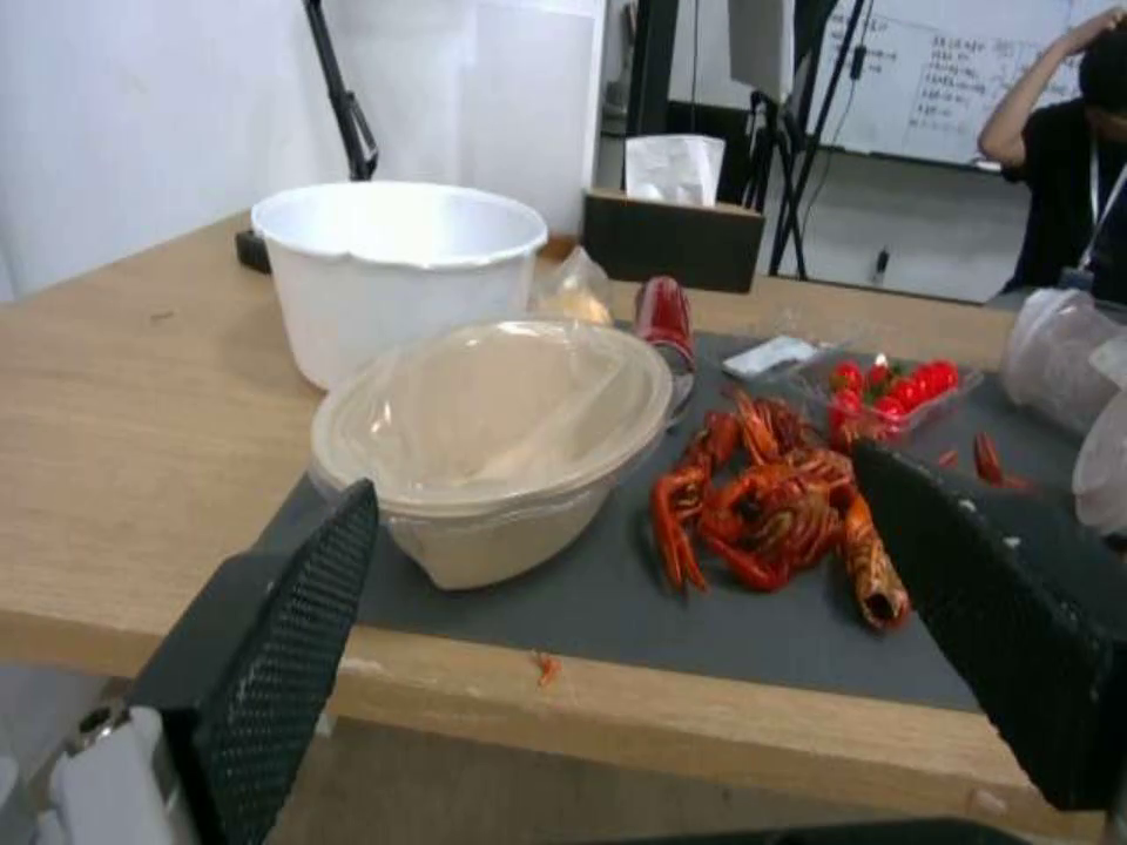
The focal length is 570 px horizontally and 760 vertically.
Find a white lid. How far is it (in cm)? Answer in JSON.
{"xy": [476, 420], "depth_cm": 31.4}
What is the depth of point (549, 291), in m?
0.48
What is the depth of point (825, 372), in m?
0.53
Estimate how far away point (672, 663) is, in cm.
26.8
